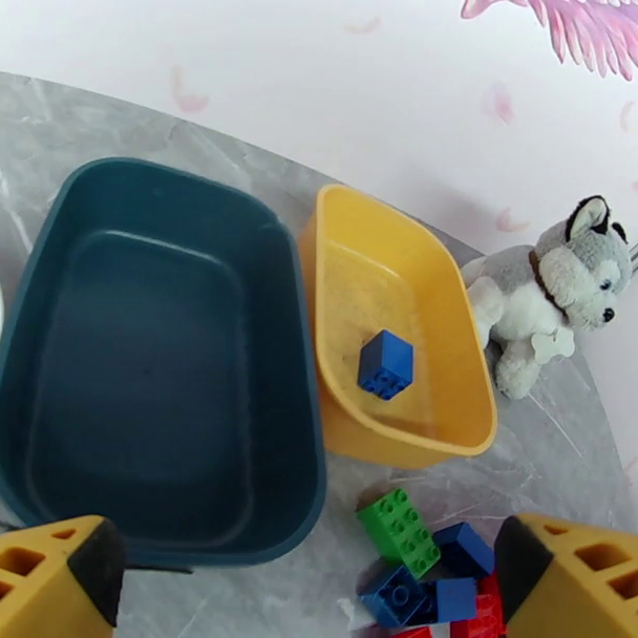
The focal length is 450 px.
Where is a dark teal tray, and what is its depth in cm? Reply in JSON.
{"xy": [153, 397], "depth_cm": 25.1}
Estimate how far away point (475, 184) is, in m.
0.55
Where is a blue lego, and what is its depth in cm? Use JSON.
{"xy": [386, 357], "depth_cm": 33.1}
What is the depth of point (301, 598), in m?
0.23
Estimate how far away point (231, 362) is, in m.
0.30
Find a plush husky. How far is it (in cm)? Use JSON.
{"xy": [532, 295], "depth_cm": 40.4}
